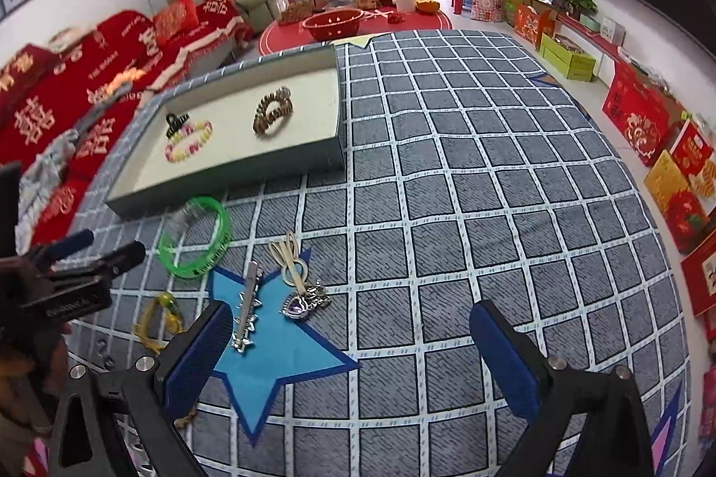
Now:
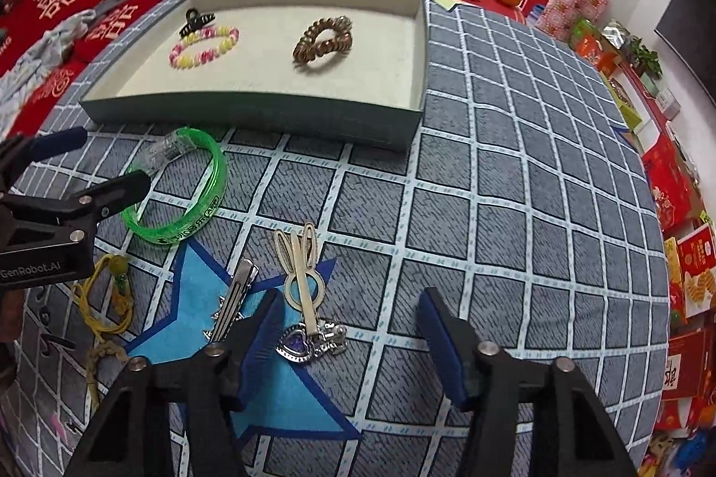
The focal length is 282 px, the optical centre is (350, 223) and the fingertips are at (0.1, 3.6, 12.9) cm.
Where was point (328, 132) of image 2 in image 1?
[289, 172]
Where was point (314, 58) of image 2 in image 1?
[267, 127]
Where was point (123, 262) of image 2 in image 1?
[170, 296]
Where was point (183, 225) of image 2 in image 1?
[208, 257]
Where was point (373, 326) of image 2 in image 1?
[345, 281]
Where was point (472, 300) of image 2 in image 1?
[414, 245]
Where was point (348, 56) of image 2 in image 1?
[292, 116]
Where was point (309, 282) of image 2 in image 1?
[296, 266]
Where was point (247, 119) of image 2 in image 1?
[234, 180]
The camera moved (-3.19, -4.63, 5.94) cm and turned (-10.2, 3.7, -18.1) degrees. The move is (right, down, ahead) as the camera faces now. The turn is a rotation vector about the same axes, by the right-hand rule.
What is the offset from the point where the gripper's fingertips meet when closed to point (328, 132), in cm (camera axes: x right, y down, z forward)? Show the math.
Same point in image 1: (289, 172)
Lens distortion: small
Corrected for the turn = (289, 172) rotated by (10.2, -3.7, 18.1) degrees = (294, 96)
Parallax in y = 96 - 132 = -36 px
Pixels from centre = 96 - 223 = -127 px
Depth = (focal length × move down - pixels from centre × move ahead) / parallax = (282 × (-4.63) - (-127) × 5.94) / (-36) = (-1305.66 - (-754.38)) / (-36) = -551.28 / (-36) = 15.3 cm
Right of the camera = (x - centre x) × depth / focal length = (328 - 350) × 15.3 / 282 = -1.2 cm
Down from the camera = (y - centre y) × depth / focal length = (132 - 223) × 15.3 / 282 = -4.9 cm
From the fingertips = (right, down, depth) - fingertips = (-1.2, -4.9, 15.3) - (0.1, 3.6, 12.9) = (-1.3, -8.5, 2.4) cm
Would closing now pinch that exact spot? no
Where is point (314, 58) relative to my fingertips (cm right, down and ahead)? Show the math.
Same point in image 1: (267, 127)
Lens distortion: significant, but it mostly cancels in the depth
Corrected for the turn = (267, 127) rotated by (10.2, -3.7, 18.1) degrees = (285, 38)
Parallax in x = 285 - 314 = -29 px
Pixels from centre = 285 - 350 = -65 px
Depth = (focal length × move right - pixels from centre × move ahead) / parallax = (282 × (-3.19) - (-65) × 5.94) / (-29) = (-899.58 - (-386.1)) / (-29) = -513.48 / (-29) = 17.7 cm
Right of the camera ≈ -2.6 cm
Down from the camera ≈ -11.9 cm
From the fingertips = (right, down, depth) - fingertips = (-2.6, -11.9, 17.7) - (0.1, 3.6, 12.9) = (-2.7, -15.5, 4.8) cm
Would closing now pinch that exact spot? no
